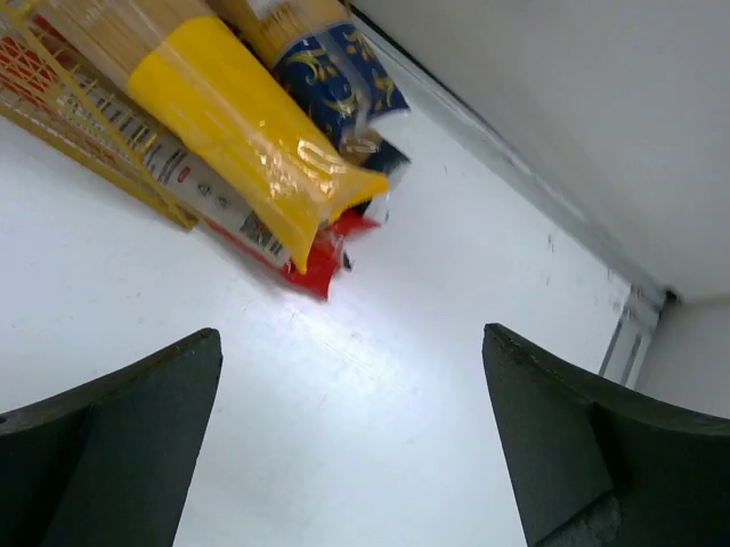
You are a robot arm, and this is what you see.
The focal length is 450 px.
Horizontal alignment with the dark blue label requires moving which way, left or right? left
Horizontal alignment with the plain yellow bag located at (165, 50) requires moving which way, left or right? left
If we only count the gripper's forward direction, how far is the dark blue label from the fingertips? 19.9 cm
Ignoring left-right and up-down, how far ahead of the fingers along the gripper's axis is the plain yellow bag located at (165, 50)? 17.8 cm
